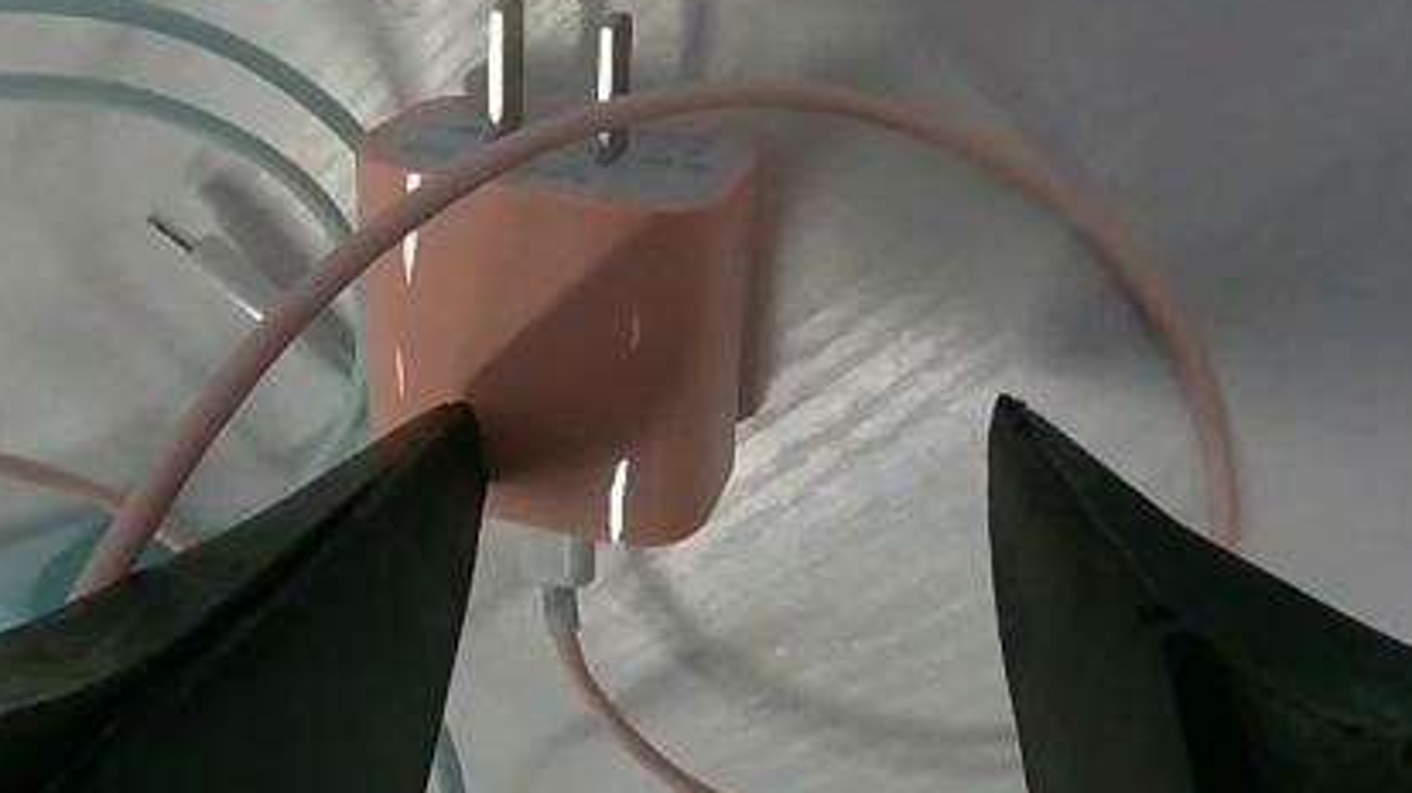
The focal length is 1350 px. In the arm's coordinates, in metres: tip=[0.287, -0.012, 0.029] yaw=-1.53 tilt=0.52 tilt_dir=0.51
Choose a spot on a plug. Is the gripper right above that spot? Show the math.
Plug: at (569, 302)
Where the gripper would land: (742, 413)
Error right in the image ≈ -0.016 m
Error up in the image ≈ 0.017 m
Image right, in the arm's axes = (cos(yaw), sin(yaw)) = (cos(-1.53), sin(-1.53)) = (0.041, -0.999)
Image up, in the arm's axes = (-sin(yaw), cos(yaw)) = (0.999, 0.041)
Move = error right × image right + error up × image up = -0.016 × (0.041, -0.999) + 0.017 × (0.999, 0.041) = (0.016, 0.017) m
Goal = tip + move = (0.287, -0.012) + (0.016, 0.017) = (0.303, 0.005) m
Distance to move = √(0.016² + 0.017²) = 0.023 m
Lined up (within 0.02 m)? 0.023 ≥ 0.02, so no
